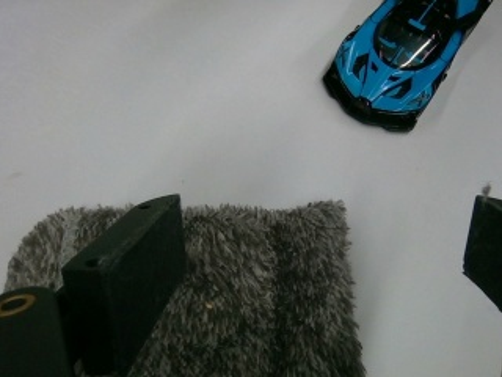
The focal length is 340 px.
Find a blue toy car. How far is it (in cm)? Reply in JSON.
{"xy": [402, 54], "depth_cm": 21.7}
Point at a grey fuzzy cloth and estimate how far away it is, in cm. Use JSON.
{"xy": [276, 283], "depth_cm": 14.6}
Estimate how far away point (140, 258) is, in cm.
7.2
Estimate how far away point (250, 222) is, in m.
0.15
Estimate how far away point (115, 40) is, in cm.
21.9
